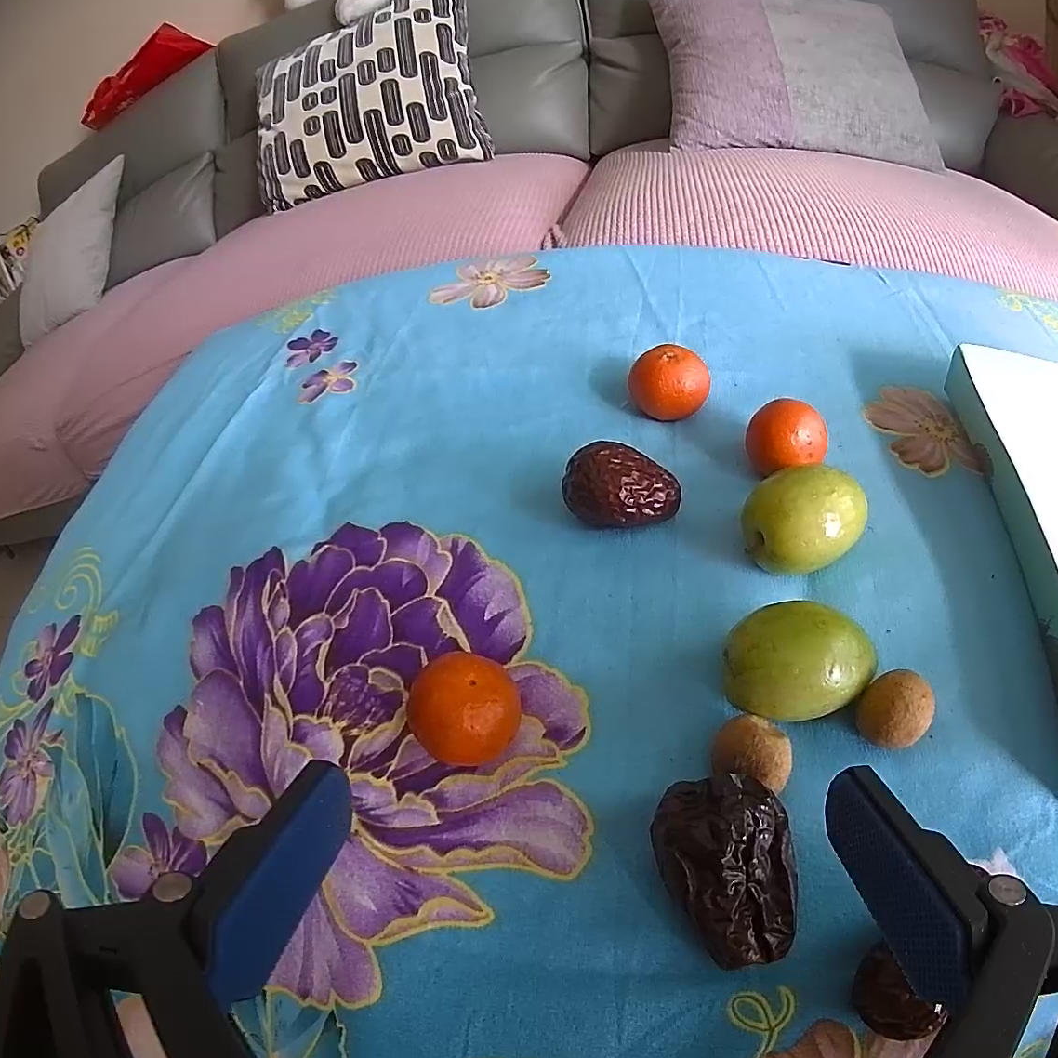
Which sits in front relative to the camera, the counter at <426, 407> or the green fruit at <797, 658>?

I'd say the green fruit.

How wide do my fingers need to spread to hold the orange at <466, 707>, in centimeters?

About 3.4 cm across.

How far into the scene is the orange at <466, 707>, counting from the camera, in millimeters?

161 mm or so.

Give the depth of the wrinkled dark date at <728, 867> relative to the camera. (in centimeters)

Roughly 12.8 cm from the viewpoint.

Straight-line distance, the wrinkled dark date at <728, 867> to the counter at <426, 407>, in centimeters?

Approximately 25.9 cm.

